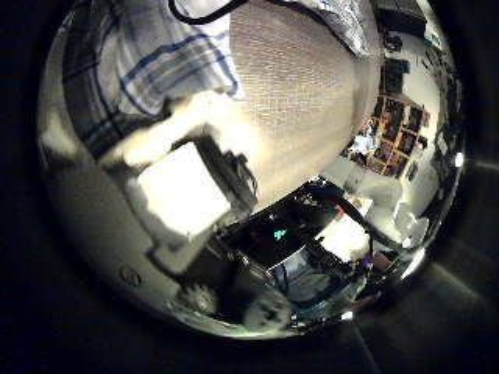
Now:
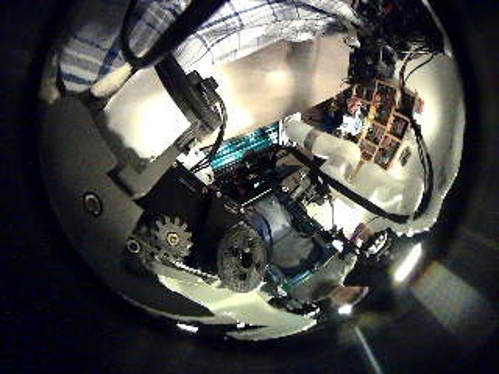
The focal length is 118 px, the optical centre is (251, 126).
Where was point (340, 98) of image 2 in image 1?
hidden
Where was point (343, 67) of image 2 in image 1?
[375, 87]
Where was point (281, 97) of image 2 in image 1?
[339, 132]
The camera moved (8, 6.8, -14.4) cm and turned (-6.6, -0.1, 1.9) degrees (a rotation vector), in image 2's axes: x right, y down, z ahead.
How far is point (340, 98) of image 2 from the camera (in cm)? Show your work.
In image 1: hidden, so can't triangulate
Estimated depth ≈ 184.0 cm
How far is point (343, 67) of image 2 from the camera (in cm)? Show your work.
In image 1: (375, 87)
Lens distortion: too large to triangulate
Estimated depth ≈ 47.2 cm
